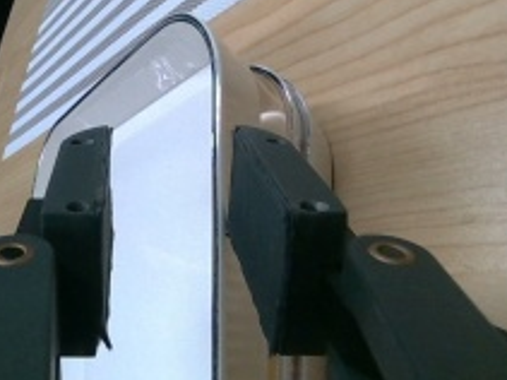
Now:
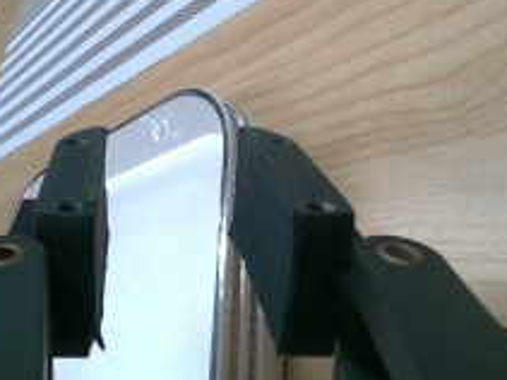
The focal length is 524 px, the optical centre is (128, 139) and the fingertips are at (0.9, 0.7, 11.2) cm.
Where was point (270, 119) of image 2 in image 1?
[316, 83]
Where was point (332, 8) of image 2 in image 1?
out of view
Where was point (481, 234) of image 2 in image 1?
out of view
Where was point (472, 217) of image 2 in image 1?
out of view
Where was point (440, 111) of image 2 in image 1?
out of view
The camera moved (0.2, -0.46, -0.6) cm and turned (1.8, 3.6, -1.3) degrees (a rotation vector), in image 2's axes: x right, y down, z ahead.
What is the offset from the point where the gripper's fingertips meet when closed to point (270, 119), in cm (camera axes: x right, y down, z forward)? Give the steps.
In image 1: (316, 83)
Lens distortion: small, but there's too little parallax to triangulate reliably
Depth ≈ 17.9 cm
Right of the camera = (x − centre x) × depth / focal length = (270 − 128) × 17.9 / 524 = 4.9 cm
Down from the camera = (y − centre y) × depth / focal length = (119 − 139) × 17.9 / 524 = -0.7 cm
From the fingertips = (right, down, depth) − fingertips = (4.9, -0.7, 17.9) − (0.9, 0.7, 11.2) = (4.0, -1.4, 6.7) cm
Between the fingers? no
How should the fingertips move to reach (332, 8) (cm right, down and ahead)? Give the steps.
In image 1: out of view, so can't triangulate
Depth ≈ 17.4 cm
Right of the camera = (x − centre x) × depth / focal length = (332 − 128) × 17.4 / 524 = 6.8 cm
Down from the camera = (y − centre y) × depth / focal length = (8 − 139) × 17.4 / 524 = -4.3 cm
From the fingertips = (right, down, depth) − fingertips = (6.8, -4.3, 17.4) − (0.9, 0.7, 11.2) = (5.9, -5.0, 6.2) cm
Between the fingers? no
